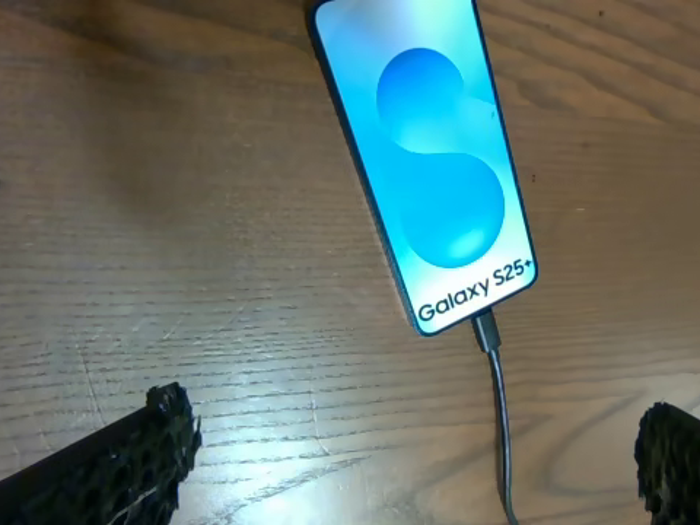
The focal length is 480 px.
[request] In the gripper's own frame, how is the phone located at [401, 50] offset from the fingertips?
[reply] left: 0.2 inches / up: 2.6 inches / forward: 5.9 inches
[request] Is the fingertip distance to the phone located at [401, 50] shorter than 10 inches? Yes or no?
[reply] yes
